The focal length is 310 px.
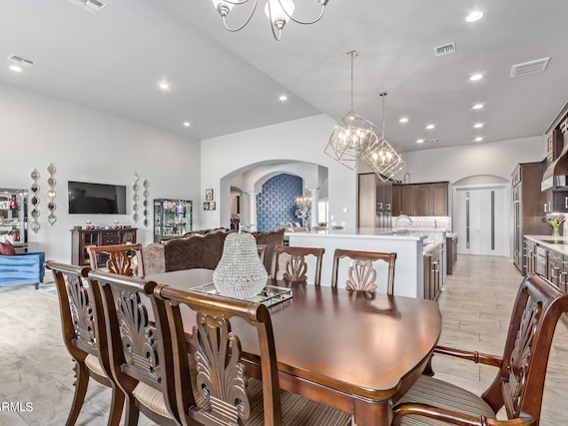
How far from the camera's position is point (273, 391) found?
87 centimetres

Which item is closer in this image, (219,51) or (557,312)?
(557,312)

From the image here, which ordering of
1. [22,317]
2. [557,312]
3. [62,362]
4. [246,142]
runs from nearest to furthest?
[557,312]
[62,362]
[22,317]
[246,142]

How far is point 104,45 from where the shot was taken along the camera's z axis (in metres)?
4.27

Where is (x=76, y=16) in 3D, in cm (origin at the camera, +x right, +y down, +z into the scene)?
(-249, -236, 365)

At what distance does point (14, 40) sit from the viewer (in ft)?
13.7

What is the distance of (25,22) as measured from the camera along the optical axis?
378cm

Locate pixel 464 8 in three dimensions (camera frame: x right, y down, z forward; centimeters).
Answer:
(158, -179, 268)

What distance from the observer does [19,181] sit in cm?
590

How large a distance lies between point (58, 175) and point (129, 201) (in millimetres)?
1607

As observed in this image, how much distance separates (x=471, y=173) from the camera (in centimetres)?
824

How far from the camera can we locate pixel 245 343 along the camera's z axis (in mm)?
1088

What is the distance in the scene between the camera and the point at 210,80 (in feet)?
17.6

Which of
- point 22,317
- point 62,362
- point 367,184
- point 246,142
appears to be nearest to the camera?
point 62,362

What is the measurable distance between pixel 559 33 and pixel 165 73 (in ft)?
17.0

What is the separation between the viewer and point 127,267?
2.39 m

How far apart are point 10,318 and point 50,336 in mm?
954

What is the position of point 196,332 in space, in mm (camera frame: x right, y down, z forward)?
(-289, 395, 1004)

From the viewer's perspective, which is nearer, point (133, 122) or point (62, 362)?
point (62, 362)

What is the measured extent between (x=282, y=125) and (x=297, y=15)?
515 centimetres

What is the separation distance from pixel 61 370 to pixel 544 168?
7.95m

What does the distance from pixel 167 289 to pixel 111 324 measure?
533 mm

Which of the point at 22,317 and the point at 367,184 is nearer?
the point at 22,317
